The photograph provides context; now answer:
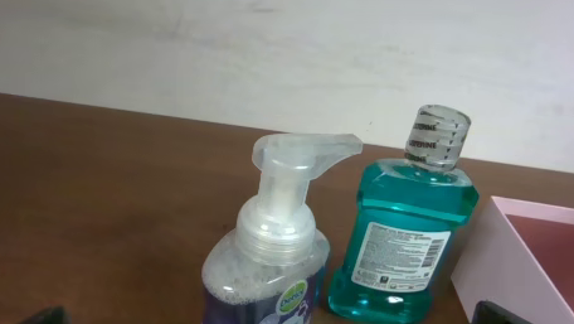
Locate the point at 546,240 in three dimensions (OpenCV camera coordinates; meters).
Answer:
(0.224, 0.068, 0.355)

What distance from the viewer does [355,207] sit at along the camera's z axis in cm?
47.2

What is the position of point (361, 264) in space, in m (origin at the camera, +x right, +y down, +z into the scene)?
(0.053, 0.073, 0.291)

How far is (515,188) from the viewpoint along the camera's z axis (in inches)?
22.71

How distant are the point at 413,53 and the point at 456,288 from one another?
330 mm

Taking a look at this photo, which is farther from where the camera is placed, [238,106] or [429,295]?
[238,106]

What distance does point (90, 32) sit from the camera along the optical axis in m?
0.565

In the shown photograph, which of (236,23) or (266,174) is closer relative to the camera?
(266,174)

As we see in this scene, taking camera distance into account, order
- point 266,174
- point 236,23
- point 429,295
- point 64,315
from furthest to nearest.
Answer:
point 236,23 > point 429,295 > point 266,174 > point 64,315

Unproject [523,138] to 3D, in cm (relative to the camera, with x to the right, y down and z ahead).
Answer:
(35.6, -3.6, 62.8)

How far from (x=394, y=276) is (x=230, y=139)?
13.80 inches

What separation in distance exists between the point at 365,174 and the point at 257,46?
13.90 inches

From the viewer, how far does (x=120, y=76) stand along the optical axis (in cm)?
59.3

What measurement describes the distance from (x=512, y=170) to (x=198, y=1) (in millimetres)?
519

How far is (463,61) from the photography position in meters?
0.575

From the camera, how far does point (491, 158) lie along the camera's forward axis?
64.4 cm

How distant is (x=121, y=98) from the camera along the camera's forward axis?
0.610 meters

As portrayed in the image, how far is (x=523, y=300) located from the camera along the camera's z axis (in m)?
0.275

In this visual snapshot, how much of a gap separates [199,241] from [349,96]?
32.9 centimetres

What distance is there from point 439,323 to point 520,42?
16.44 inches

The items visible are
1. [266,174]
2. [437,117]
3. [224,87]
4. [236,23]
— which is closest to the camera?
[266,174]

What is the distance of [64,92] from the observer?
60.6 cm
